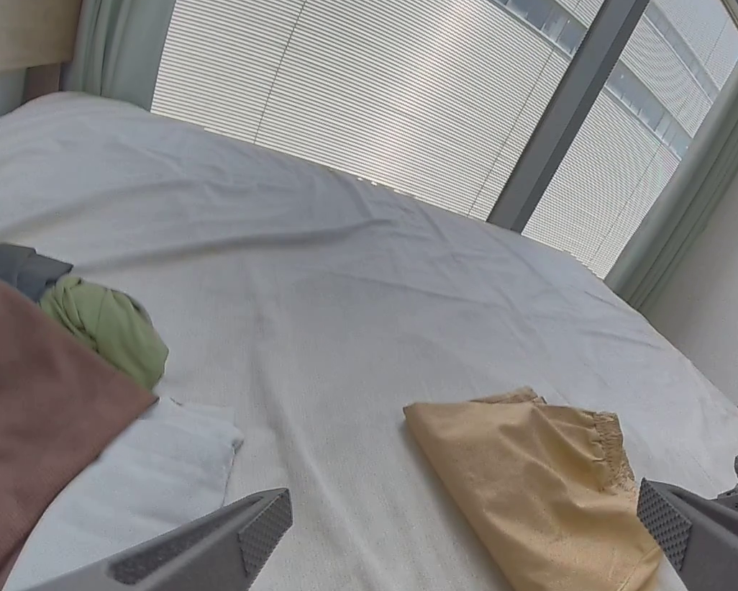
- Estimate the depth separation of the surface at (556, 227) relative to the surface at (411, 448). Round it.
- 46 inches.
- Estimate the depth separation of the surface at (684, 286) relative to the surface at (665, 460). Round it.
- 46 inches.
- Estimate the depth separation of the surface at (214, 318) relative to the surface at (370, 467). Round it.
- 4 inches.
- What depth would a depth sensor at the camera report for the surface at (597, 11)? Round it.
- 42 inches.
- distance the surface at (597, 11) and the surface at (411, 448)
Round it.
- 67 inches.
